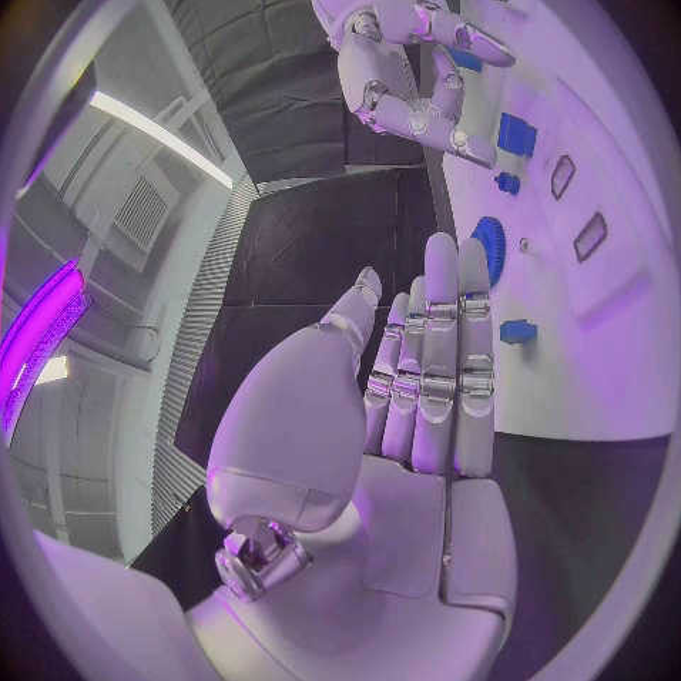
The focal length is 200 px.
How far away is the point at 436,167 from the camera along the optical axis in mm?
304

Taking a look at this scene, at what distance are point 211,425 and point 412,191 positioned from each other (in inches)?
60.39

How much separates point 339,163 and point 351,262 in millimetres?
631

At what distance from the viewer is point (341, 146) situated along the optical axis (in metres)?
0.940

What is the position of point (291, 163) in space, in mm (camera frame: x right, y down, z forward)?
(-342, -979, 1098)

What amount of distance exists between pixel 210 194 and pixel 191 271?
0.865 metres

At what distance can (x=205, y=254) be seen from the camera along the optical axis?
157.6cm

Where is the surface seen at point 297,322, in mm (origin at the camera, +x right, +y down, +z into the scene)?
(-215, -71, 940)

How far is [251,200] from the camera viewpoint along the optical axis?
5.089 feet

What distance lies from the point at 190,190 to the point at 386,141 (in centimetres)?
233.1

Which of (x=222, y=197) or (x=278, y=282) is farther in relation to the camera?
(x=222, y=197)

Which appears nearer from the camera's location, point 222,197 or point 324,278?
point 324,278

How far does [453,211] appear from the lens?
0.772ft

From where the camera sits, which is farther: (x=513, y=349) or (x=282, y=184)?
(x=282, y=184)

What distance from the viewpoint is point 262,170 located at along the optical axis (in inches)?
45.79

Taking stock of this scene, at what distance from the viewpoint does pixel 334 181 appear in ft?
3.766

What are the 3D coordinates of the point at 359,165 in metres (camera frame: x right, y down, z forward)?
(0.125, -0.932, 1.087)

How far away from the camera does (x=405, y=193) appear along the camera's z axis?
86.7 cm

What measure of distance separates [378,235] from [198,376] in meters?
1.330

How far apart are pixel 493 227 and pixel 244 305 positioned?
4.112 feet

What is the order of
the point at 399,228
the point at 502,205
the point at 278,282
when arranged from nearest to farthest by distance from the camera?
1. the point at 502,205
2. the point at 399,228
3. the point at 278,282

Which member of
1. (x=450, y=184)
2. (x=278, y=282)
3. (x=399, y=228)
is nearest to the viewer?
(x=450, y=184)

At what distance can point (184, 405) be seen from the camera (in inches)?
43.34
